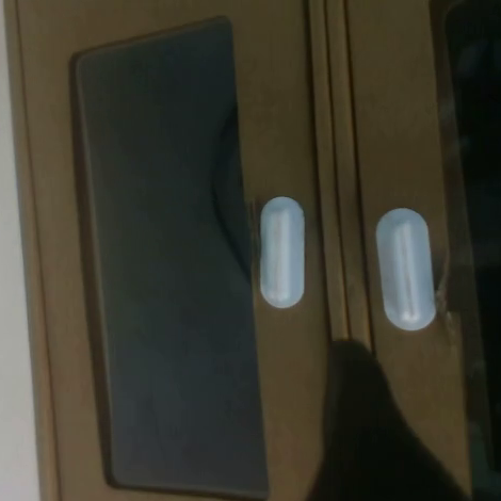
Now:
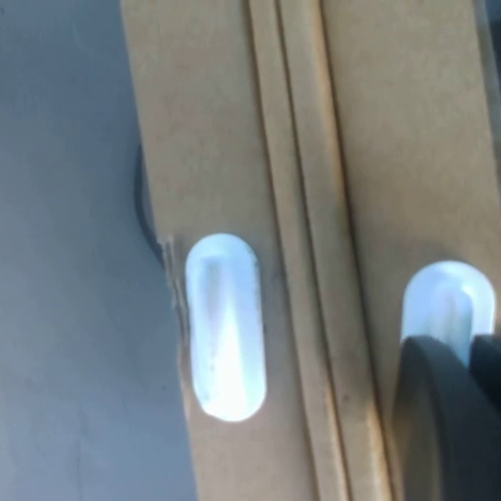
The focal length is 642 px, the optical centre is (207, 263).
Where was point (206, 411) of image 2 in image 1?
[267, 301]
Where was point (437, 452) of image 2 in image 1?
on the gripper
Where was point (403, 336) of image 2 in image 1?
[379, 260]
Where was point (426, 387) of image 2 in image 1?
on the gripper
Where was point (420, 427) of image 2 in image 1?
on the gripper
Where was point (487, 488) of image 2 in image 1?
on the gripper
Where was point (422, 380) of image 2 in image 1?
on the gripper
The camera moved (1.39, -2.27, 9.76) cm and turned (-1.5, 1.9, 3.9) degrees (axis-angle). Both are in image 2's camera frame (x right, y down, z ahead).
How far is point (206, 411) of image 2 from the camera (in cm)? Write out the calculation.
In image 1: (267, 301)
Lens distortion: small
Without the rotation = (267, 301) rotated by (1.5, -1.9, -3.9) degrees = (247, 281)
Parallax in y = 281 - 411 = -130 px
Pixels from centre = 281 - 263 = 18 px
Depth = (focal length × move down - pixels from centre × move ahead) / parallax = (642 × (-2.27) - 18 × 9.76) / (-130) = (-1457.34 - 175.68) / (-130) = -1633.02 / (-130) = 12.6 cm
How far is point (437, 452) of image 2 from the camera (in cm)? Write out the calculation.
In image 1: it moves with the camera, so can't triangulate
Depth by eye ≈ 8.1 cm
